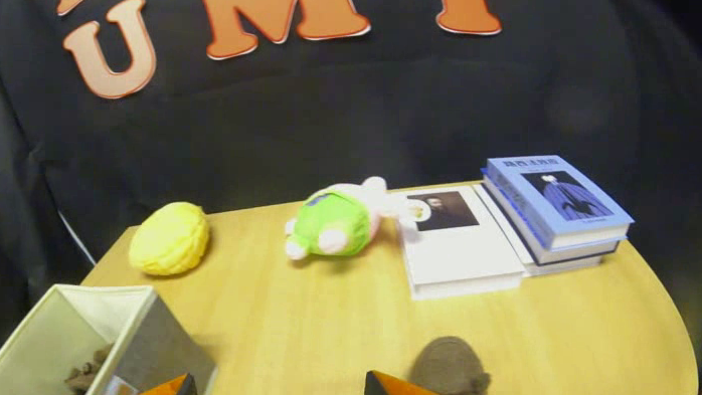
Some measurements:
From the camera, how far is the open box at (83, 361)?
roughly 10.7 inches
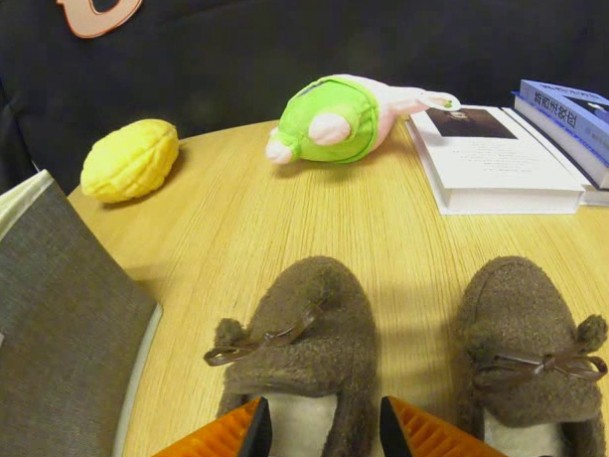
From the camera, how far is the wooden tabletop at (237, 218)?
roughly 14.5 inches
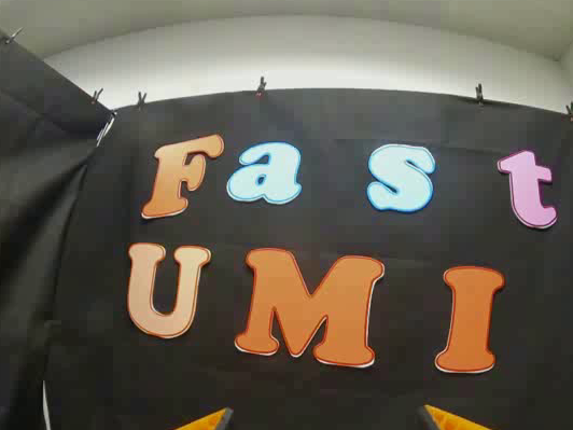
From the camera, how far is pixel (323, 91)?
roughly 50.2 inches
